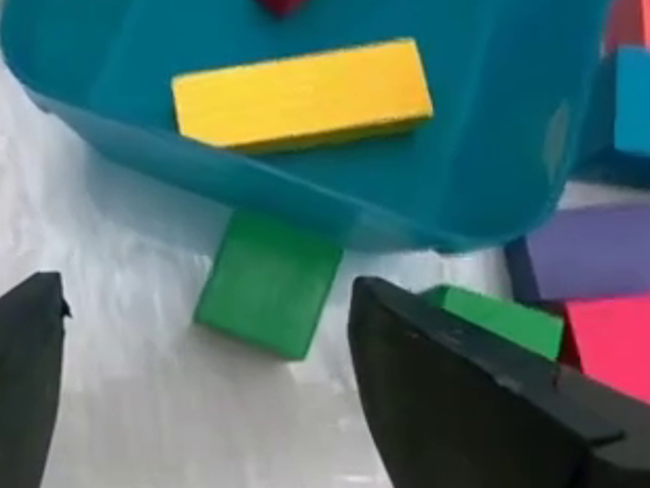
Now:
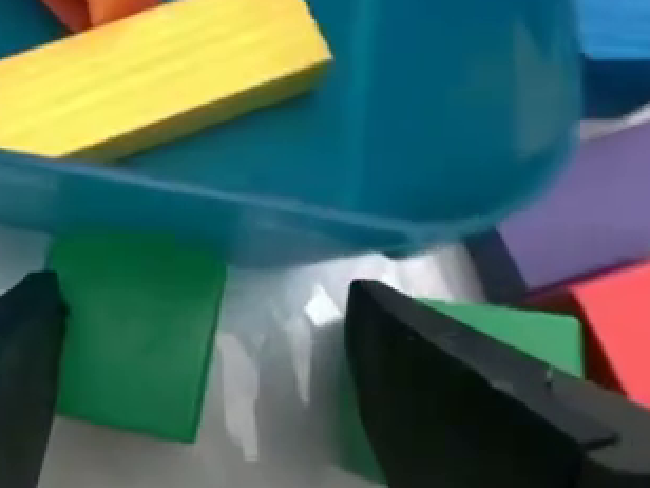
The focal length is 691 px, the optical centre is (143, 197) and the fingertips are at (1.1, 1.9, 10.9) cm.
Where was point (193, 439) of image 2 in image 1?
[303, 361]
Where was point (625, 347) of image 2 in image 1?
[595, 348]
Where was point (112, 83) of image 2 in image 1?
[278, 102]
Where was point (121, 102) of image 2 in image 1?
[280, 116]
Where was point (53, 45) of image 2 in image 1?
[242, 67]
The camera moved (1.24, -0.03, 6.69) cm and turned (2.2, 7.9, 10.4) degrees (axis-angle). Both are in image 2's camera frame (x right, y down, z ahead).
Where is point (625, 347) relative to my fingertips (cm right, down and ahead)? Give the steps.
Match in image 1: (595, 348)
Lens distortion: small
Corrected for the turn = (595, 348) rotated by (-2.2, -7.9, -10.4) degrees = (492, 293)
Parallax in x = 492 - 625 = -133 px
Pixels from centre = 492 - 143 = 349 px
Depth = (focal length * move right - pixels from centre * move ahead) / parallax = (691 * 1.24 - 349 * 6.69) / (-133) = (856.84 - 2334.81) / (-133) = -1477.97 / (-133) = 11.1 cm
Right of the camera ≈ 7.9 cm
Down from the camera ≈ 2.4 cm
Offset = (right, down, depth) - fingertips = (7.9, 2.4, 11.1) - (1.1, 1.9, 10.9) = (6.8, 0.5, 0.2) cm
Between the fingers? no
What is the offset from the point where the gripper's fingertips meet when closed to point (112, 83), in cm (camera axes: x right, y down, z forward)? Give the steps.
Match in image 1: (278, 102)
Lens distortion: small
Corrected for the turn = (278, 102) rotated by (-2.2, -7.9, -10.4) degrees = (165, 116)
Parallax in x = 165 - 112 = 53 px
Pixels from centre = 165 - 143 = 22 px
Depth = (focal length * move right - pixels from centre * move ahead) / parallax = (691 * 1.24 - 22 * 6.69) / 53 = (856.84 - 147.18) / 53 = 709.66 / 53 = 13.4 cm
Right of the camera = (x - centre x) * depth / focal length = (112 - 143) * 13.4 / 691 = -0.6 cm
Down from the camera = (y - centre y) * depth / focal length = (83 - 197) * 13.4 / 691 = -2.2 cm
Offset = (right, down, depth) - fingertips = (-0.6, -2.2, 13.4) - (1.1, 1.9, 10.9) = (-1.7, -4.1, 2.5) cm
Between the fingers? no
